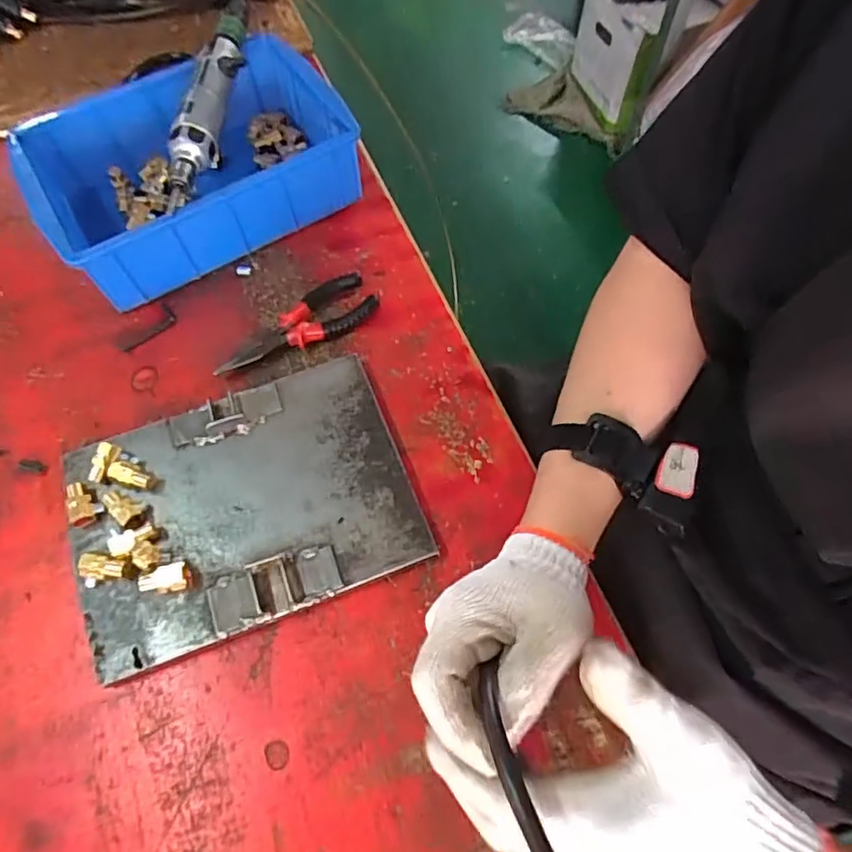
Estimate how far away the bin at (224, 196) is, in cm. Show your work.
Opposite edges: (41, 234), (343, 100)
Real span across the line of sight ≈ 32.9 cm
Span in the image = √((343 - 41)² + (234 - 100)²) = 330 px
Focal length ≈ 580 px
Depth = focal length · real span / span in the image = 580 · 32.9 / 330 = 57.8 cm
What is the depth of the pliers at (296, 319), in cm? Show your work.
Opposite edges: (220, 375), (358, 273)
Real span across the line of sight ≈ 15.8 cm
Span in the image = √((358 - 220)² + (375 - 273)²) = 172 px
Depth = focal length · real span / span in the image = 580 · 15.8 / 172 = 53.3 cm
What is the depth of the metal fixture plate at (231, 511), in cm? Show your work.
Opposite edges: (74, 572), (397, 445)
Real span across the line of sight ≈ 27.3 cm
Span in the image = √((397 - 74)² + (572 - 445)²) = 347 px
Depth = focal length · real span / span in the image = 580 · 27.3 / 347 = 45.6 cm
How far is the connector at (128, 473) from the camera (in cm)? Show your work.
Opposite edges: (108, 468), (155, 483)
Real span across the line of sight ≈ 4.0 cm
Span in the image = √((155 - 108)² + (483 - 468)²) = 49 px
Depth = focal length · real span / span in the image = 580 · 4.0 / 49 = 47.3 cm
